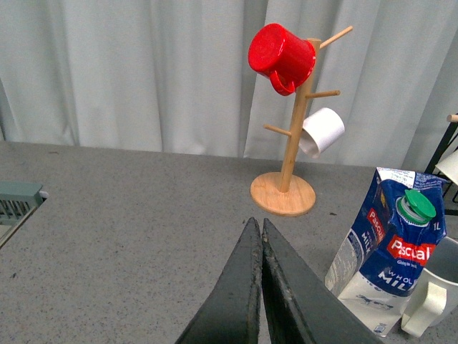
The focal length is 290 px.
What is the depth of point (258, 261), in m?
0.078
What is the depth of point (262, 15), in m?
0.535
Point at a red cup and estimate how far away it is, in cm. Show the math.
Location: (282, 56)
Opposite edges: (257, 33), (306, 79)
Size in the image = sqrt((306 - 257)^2 + (79 - 33)^2) = 67 px
Actual size: about 9.1 cm
Distance from the camera = focal length * actual size / size in the image = 290 * 9.1 / 67 = 39.4 cm
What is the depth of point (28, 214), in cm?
50.8
